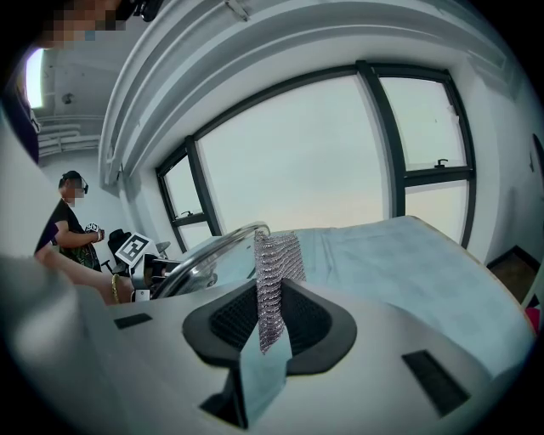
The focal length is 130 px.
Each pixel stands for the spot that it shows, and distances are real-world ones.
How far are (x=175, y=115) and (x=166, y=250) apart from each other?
1.76m

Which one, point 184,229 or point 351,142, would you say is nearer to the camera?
point 351,142

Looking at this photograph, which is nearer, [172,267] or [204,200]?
[172,267]

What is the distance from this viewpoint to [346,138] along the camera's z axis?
74.3cm

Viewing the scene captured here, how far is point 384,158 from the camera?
2.145ft

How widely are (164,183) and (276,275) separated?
226.4 cm

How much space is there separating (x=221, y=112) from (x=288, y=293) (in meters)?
1.39

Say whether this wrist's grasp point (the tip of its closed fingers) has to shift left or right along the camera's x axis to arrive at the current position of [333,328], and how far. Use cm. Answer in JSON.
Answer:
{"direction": "right", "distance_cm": 3.6}

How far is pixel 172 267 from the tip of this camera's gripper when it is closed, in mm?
184

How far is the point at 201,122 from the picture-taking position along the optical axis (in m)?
0.98

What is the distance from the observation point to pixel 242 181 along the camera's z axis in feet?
3.75

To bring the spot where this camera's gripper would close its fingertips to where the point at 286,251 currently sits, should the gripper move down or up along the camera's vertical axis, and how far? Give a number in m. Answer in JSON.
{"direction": "up", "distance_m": 0.022}

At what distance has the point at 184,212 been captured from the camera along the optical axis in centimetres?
160.2

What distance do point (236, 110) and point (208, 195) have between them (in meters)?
0.89

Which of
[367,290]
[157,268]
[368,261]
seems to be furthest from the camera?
[368,261]

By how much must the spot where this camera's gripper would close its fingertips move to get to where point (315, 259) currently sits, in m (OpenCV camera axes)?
(0.162, 0.097, 0.312)

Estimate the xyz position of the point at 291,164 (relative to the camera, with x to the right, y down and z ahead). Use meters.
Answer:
(0.155, -0.401, 0.944)

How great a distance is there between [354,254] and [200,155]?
5.149 feet

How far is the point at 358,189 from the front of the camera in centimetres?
81.2

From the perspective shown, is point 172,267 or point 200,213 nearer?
point 172,267

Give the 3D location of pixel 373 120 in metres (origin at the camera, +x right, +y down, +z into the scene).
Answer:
(0.701, -0.658, 0.611)

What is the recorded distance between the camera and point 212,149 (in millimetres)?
1163

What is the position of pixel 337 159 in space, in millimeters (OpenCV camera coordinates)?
(469, -406, 810)

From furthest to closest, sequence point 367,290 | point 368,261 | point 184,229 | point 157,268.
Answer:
1. point 184,229
2. point 368,261
3. point 367,290
4. point 157,268

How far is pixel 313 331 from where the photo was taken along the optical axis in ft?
0.21

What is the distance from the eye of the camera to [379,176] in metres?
0.72
